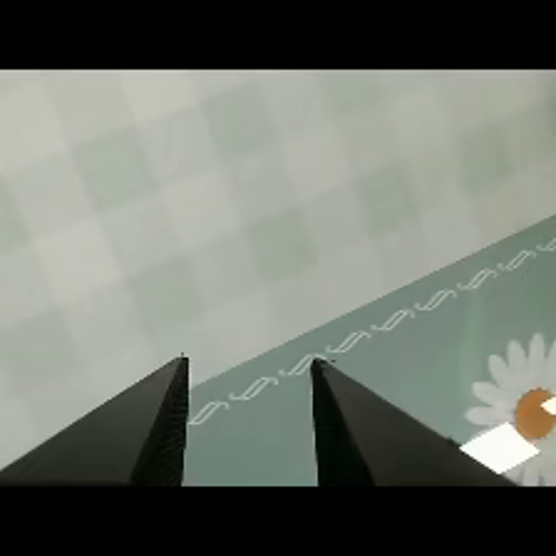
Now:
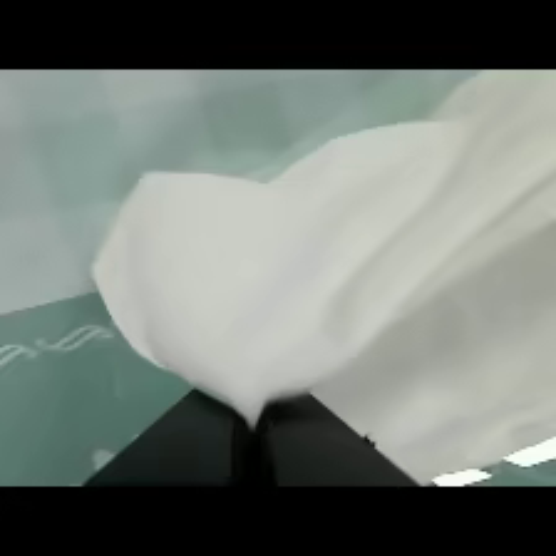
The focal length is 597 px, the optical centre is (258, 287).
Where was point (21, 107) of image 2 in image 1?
out of view
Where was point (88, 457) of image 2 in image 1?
out of view
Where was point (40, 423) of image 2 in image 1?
out of view
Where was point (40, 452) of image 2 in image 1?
out of view
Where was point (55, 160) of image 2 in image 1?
out of view
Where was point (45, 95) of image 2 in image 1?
out of view
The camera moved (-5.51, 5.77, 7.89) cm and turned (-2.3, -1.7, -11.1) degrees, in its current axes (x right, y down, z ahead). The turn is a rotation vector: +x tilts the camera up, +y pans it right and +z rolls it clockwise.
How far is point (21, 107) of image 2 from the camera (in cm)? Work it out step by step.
In image 1: out of view, so can't triangulate
Depth ≈ 25.1 cm
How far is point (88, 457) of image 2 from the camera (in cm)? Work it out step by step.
In image 1: out of view, so can't triangulate
Depth ≈ 27.5 cm
